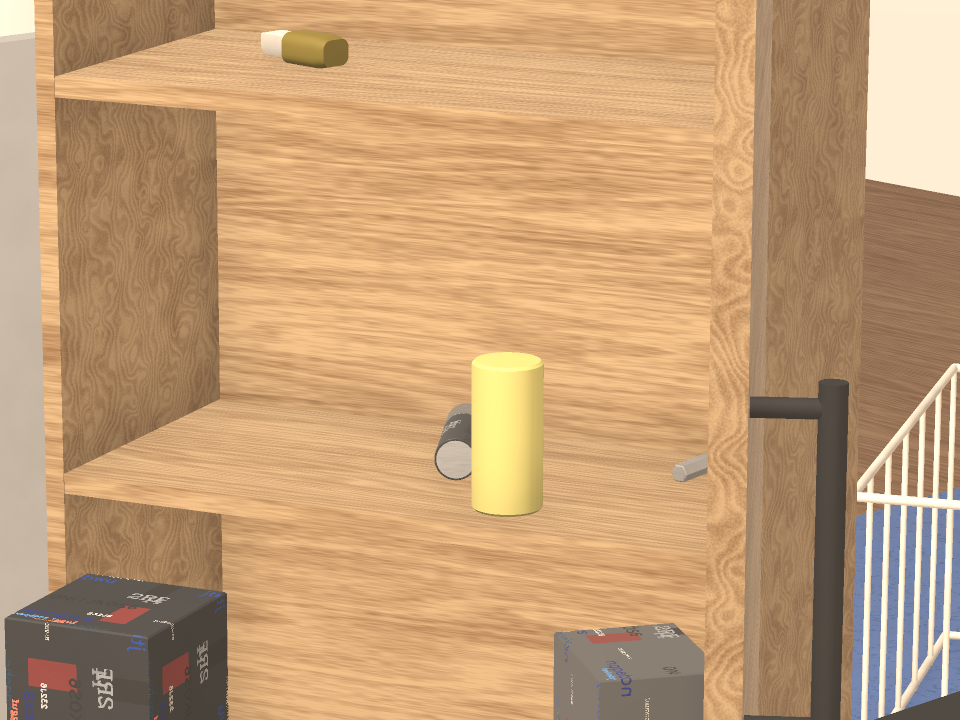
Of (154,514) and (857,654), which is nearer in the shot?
(154,514)

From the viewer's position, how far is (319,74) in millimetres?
1853

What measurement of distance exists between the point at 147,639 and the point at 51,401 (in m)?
0.286

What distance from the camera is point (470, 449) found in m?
1.877

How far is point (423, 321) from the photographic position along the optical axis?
77.82 inches

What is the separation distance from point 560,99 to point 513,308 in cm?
19.2

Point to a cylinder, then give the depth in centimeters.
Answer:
[507, 434], 180.9 centimeters

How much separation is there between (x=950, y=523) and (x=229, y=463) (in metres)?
0.373

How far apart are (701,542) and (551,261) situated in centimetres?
21.8

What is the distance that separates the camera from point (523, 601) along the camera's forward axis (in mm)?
1988

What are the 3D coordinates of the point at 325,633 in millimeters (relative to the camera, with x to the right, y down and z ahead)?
(-81, 144, 2041)

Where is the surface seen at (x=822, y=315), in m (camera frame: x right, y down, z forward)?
(0.161, -0.021, 1.824)

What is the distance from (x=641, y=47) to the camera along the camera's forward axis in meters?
1.895

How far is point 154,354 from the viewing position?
1.965 metres

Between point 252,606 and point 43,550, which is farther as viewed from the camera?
point 43,550

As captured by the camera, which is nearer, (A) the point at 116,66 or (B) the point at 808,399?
(B) the point at 808,399

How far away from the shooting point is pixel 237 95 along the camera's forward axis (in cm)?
180.7

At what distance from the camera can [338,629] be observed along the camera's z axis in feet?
6.682
